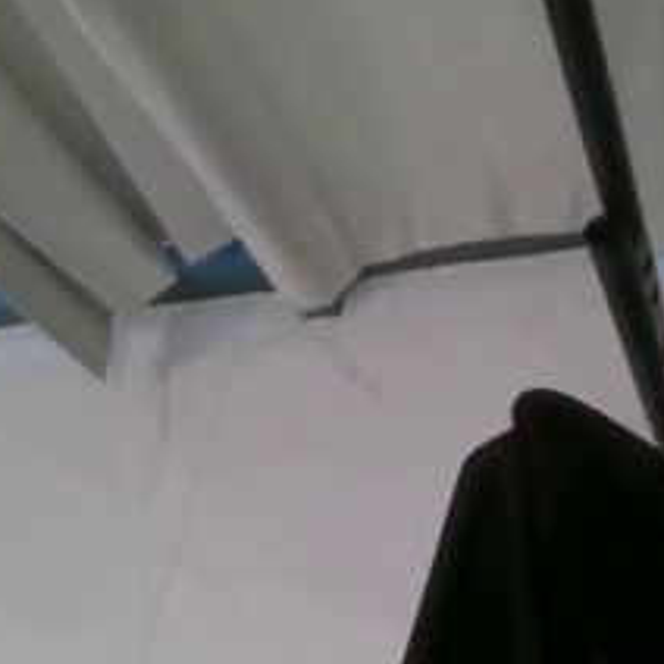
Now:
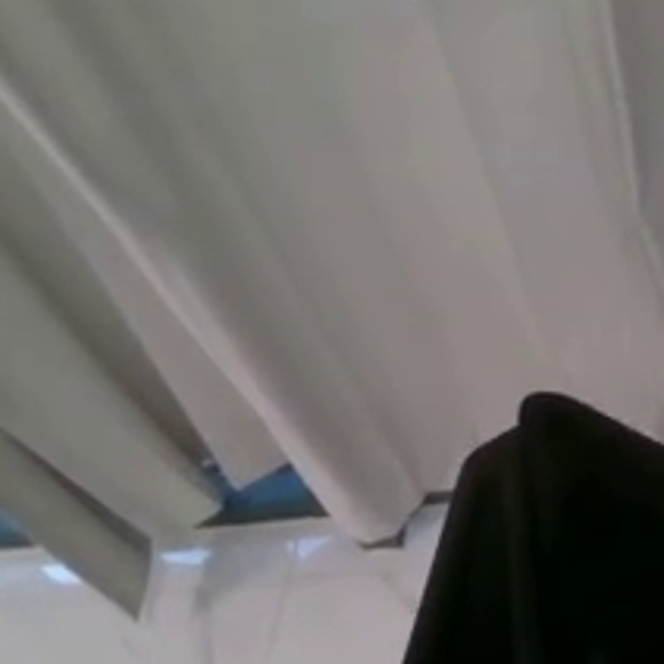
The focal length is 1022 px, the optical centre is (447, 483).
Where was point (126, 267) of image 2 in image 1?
[71, 33]
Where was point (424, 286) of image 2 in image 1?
[350, 58]
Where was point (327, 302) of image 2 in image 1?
[260, 72]
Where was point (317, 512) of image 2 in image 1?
[264, 286]
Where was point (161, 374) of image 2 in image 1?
[113, 149]
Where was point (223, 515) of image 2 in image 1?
[178, 288]
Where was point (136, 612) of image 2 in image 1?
[100, 379]
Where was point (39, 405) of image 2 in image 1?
[0, 176]
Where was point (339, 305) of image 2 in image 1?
[272, 76]
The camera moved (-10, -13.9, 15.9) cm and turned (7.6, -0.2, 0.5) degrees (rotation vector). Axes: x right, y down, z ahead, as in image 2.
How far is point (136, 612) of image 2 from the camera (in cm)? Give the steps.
Match in image 1: (100, 379)
Lens distortion: small
Corrected for the turn = (100, 379) rotated by (-7.6, 0.2, -0.5) degrees = (105, 518)
Shift in y = 518 - 612 = -94 px
Pixels from centre = 518 - 483 = 35 px
Depth = (focal length * move down - pixels from centre * move ahead) / shift = (1022 * (-13.9) - 35 * 15.9) / (-94) = (-14205.8 - 556.5) / (-94) = -14762.3 / (-94) = 157.0 cm
